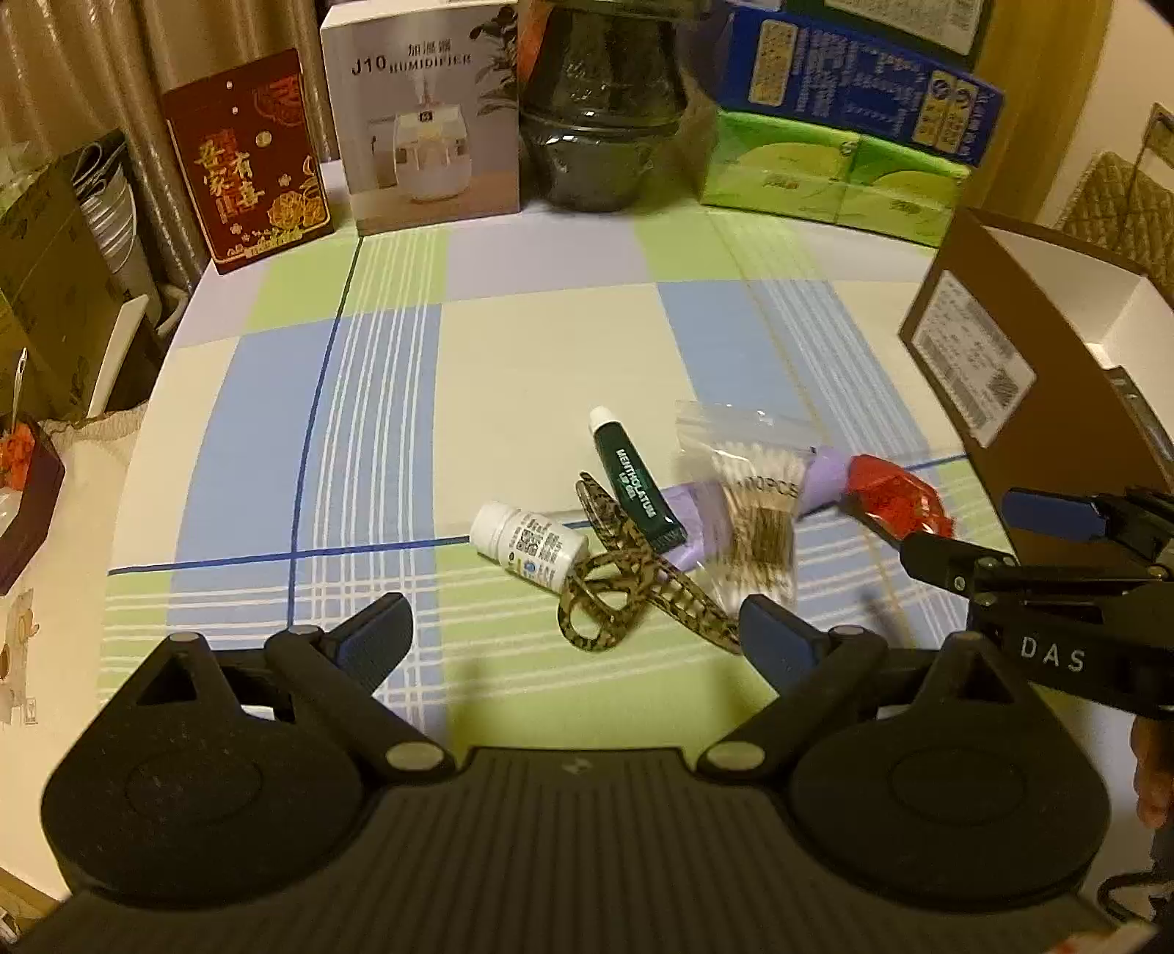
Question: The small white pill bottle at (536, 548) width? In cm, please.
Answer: 2.6 cm, roughly.

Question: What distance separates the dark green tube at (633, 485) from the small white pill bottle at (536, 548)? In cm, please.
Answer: approx 5.5 cm

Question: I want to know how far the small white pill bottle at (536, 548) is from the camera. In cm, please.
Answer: 21.4 cm.

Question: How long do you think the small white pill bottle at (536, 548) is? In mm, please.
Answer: That's around 45 mm.

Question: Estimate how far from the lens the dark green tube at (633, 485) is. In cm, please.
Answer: It's about 24.2 cm away.

